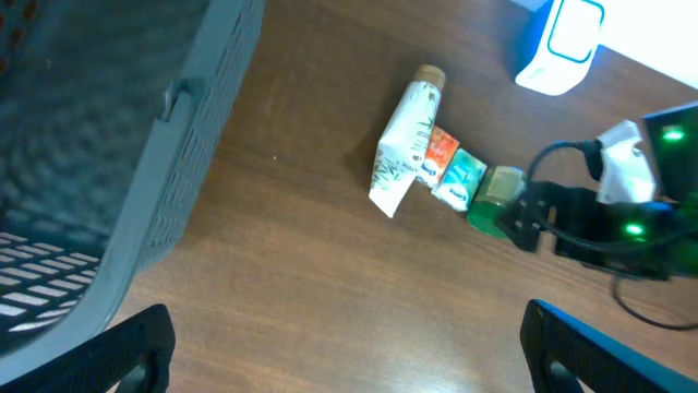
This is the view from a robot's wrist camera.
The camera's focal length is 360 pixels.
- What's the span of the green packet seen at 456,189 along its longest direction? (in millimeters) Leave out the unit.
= 75
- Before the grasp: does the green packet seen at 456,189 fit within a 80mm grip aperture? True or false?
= true
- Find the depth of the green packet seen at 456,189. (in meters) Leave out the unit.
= 0.488
